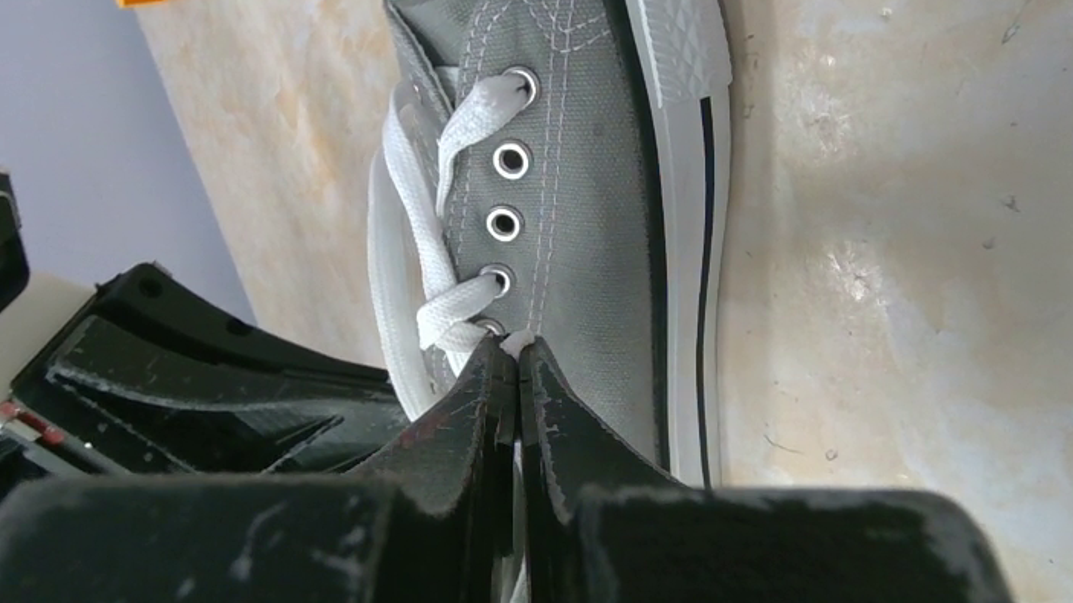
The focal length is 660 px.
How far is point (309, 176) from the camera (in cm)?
39.9
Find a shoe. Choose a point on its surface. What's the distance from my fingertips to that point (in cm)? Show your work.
Where the fingertips would meet: at (516, 350), depth ≈ 14.9 cm
Shoe: at (550, 182), depth ≈ 15.1 cm
Forward = object depth − fingertip depth = 15.1 − 14.9 = 0.2 cm
Right of the fingertips ≈ 0.8 cm
Down from the fingertips ≈ -3.8 cm
Distance = √(forward² + right² + down²) = √(0.2² + 0.8² + (-3.8)²) = 3.9 cm
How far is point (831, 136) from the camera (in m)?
0.14
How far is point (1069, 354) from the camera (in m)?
0.12
